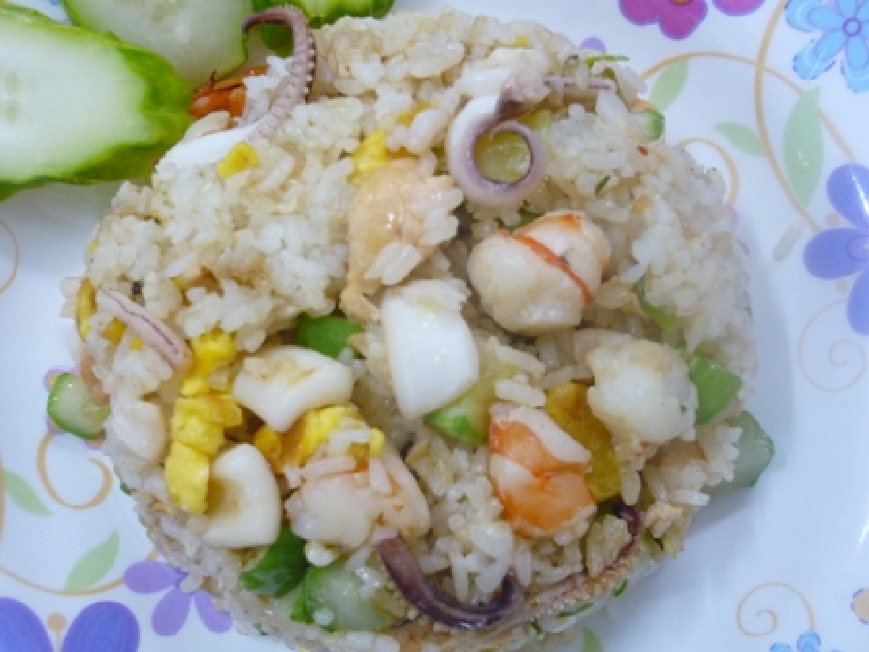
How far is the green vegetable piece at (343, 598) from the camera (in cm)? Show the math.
Endpoints: (290, 616), (392, 616)
Physical size ≈ 2.5 cm
Apparent size = 392 - 290 = 102 px
Focal length ≈ 1050 px
Distance = focal length × physical size / apparent size = 1050 × 2.5 / 102 = 25.7 cm
